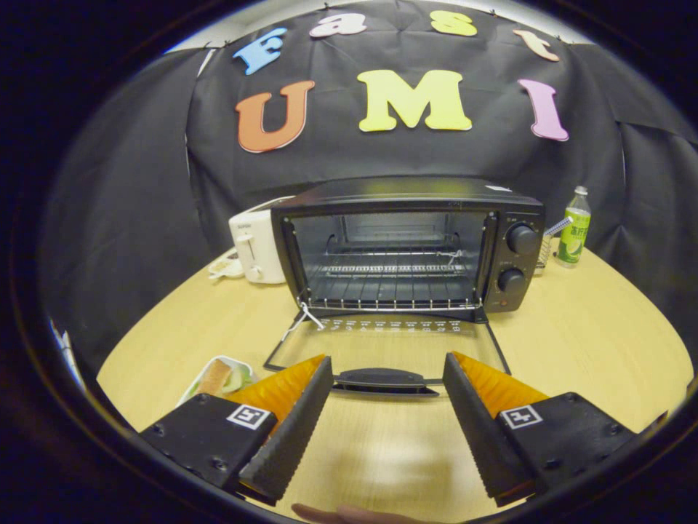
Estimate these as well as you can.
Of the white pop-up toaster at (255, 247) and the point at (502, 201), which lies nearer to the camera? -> the point at (502, 201)
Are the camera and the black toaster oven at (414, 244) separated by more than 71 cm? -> no
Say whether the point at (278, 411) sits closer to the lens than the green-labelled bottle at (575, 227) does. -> yes
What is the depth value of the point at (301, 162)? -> 69.6 cm
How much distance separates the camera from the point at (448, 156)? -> 58.6 cm
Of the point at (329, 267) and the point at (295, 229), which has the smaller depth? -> the point at (295, 229)
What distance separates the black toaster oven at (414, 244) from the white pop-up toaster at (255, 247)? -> 31.9 cm
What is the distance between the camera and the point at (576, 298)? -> 26.8 cm
